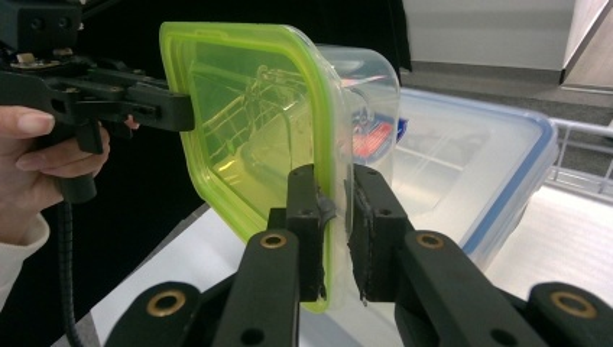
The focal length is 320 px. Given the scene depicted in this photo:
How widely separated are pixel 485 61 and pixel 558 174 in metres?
1.682

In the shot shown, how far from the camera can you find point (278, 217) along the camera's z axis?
8.8 cm

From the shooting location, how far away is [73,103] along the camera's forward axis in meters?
0.175

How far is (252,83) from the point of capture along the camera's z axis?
0.169m

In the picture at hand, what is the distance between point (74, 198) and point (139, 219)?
103.7 cm

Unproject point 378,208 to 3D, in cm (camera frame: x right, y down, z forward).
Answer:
(1.8, 0.9, 7.7)

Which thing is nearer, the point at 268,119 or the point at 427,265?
the point at 427,265

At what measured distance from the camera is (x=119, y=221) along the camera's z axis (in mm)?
1138

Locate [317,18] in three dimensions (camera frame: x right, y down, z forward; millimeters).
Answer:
(56, -755, 1525)

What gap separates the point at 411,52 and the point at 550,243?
200.0 cm

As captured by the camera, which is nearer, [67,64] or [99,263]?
[67,64]

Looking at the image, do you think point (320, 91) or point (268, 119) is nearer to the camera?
point (320, 91)

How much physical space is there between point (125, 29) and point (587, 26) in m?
2.182

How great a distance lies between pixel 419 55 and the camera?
6.879ft

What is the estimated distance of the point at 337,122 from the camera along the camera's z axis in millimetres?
91

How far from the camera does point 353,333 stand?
38.1 centimetres

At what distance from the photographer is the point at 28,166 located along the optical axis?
8.54 inches
